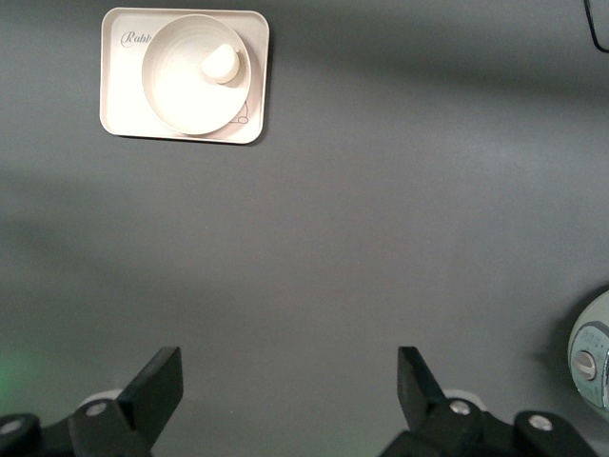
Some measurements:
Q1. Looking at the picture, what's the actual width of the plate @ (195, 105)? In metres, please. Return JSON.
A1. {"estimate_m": 0.200}

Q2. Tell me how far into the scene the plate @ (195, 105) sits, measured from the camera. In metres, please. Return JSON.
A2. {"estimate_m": 0.653}

